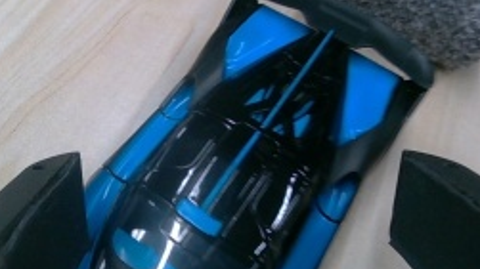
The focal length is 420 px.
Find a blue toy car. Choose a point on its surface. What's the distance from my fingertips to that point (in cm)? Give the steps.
Where the fingertips would meet: at (236, 172), depth ~ 11.2 cm
Blue toy car: at (220, 195), depth ~ 10.2 cm
Forward = object depth - fingertip depth = 10.2 - 11.2 = -1.0 cm
Right of the fingertips ~ -0.5 cm
Down from the fingertips ~ 0.5 cm
Distance = sqrt(forward**2 + right**2 + down**2) = sqrt((-1.0)**2 + (-0.5)**2 + 0.5**2) = 1.2 cm
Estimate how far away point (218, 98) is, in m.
0.118
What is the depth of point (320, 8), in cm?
13.3
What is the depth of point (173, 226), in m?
0.101
